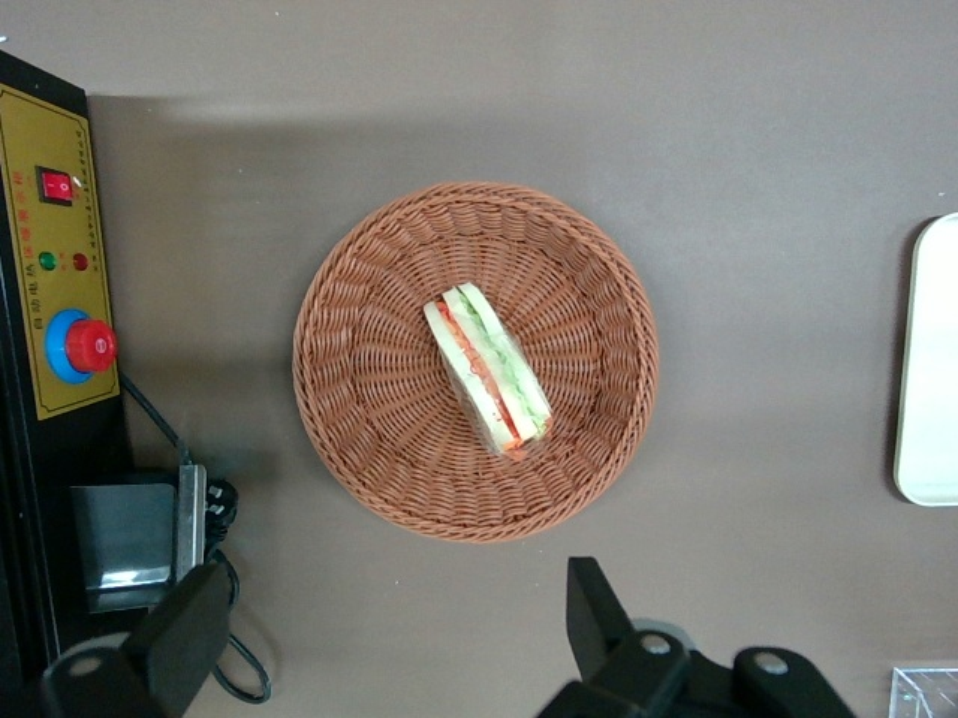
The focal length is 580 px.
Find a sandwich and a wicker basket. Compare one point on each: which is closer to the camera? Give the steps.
Sandwich: at (487, 373), depth: about 42.6 cm
Wicker basket: at (358, 434), depth: about 50.4 cm
Depths: 42.6 < 50.4
Closer: sandwich
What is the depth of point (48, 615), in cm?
41.7
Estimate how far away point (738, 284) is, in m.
0.508
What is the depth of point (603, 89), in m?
0.482
